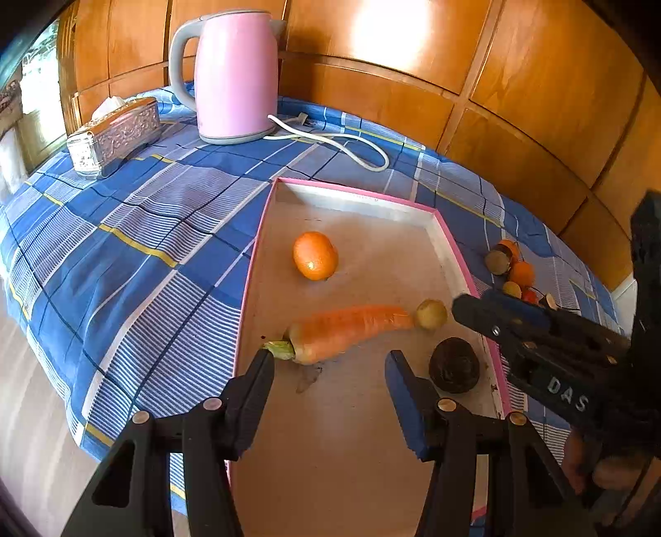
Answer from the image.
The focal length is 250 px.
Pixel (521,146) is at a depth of 14 in.
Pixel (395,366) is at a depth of 4 in.
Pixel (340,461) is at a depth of 5 in.
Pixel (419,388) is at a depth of 3 in.
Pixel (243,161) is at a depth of 12 in.
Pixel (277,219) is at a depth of 9 in.
